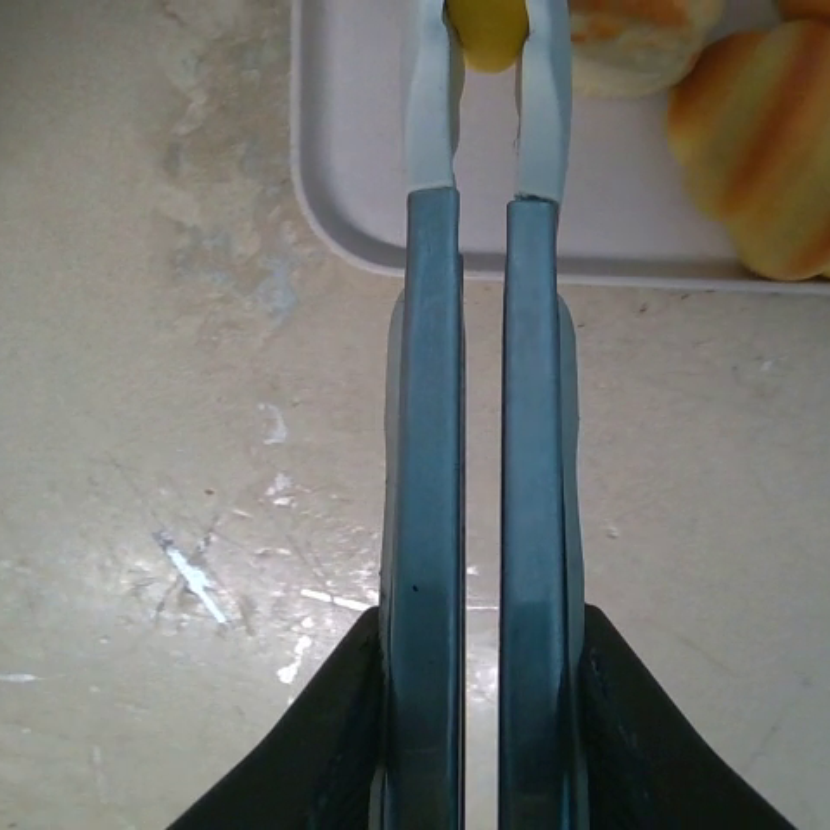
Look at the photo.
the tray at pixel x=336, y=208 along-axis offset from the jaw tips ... 5.8 inches
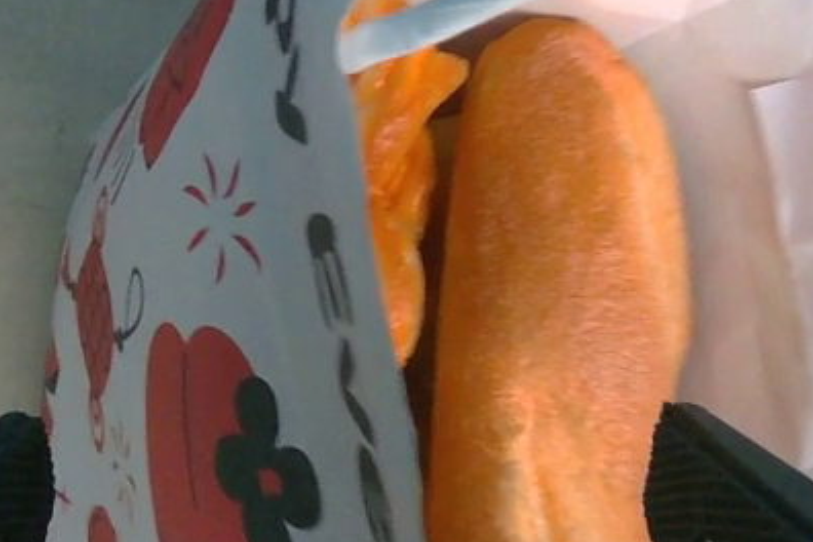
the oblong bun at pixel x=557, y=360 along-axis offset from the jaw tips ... 2.9 inches
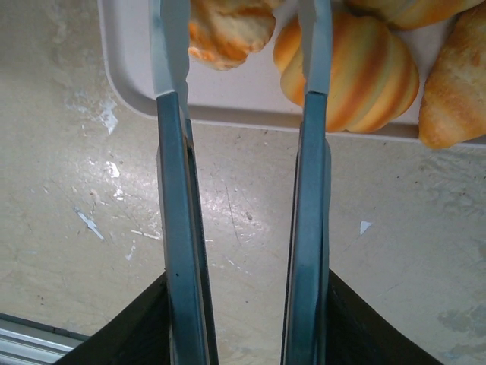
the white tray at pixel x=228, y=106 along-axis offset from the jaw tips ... 5.8 inches
